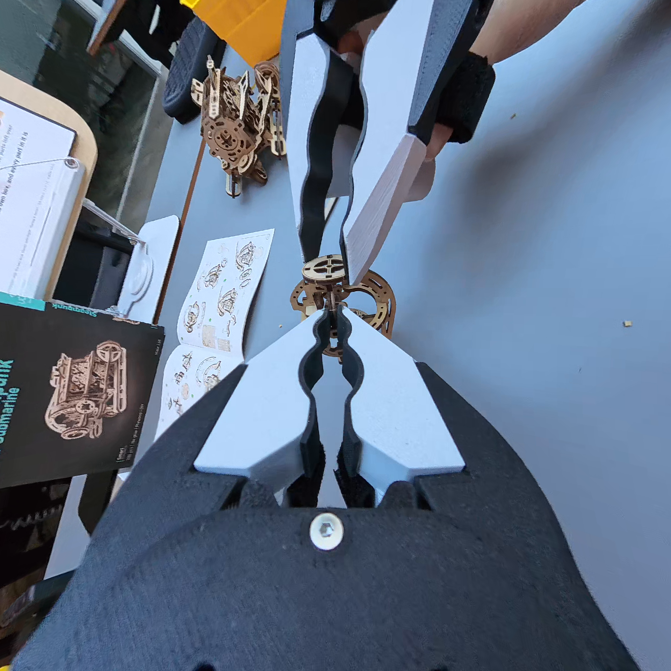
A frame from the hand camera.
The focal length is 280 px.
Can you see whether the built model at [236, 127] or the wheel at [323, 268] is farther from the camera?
In this photo, of the built model at [236, 127] and the wheel at [323, 268], the more distant one is the built model.
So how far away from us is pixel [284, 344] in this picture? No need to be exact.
Relative to the camera, pixel [284, 344] sits at a depth of 11 cm.
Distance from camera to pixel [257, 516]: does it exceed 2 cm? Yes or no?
yes
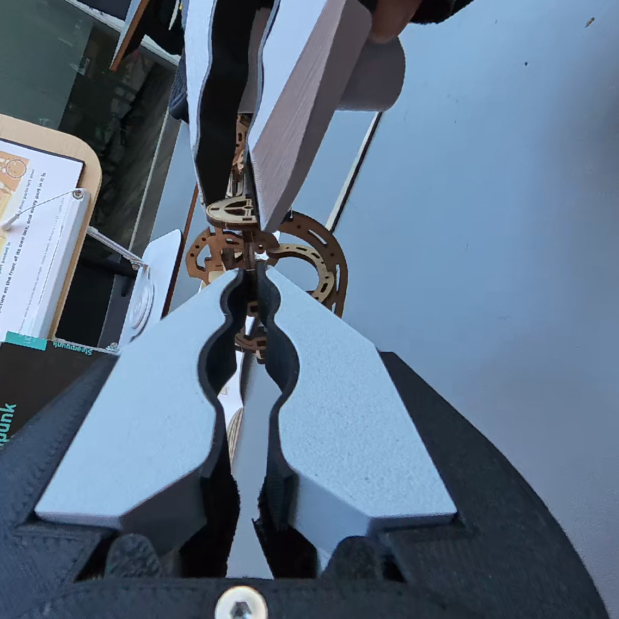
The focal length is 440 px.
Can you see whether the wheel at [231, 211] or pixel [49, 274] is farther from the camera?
In this photo, of the wheel at [231, 211] and pixel [49, 274], the more distant one is pixel [49, 274].
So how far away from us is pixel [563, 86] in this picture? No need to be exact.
Relative to the camera, pixel [563, 86] sits at a depth of 21 cm.
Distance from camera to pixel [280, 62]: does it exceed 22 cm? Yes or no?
no
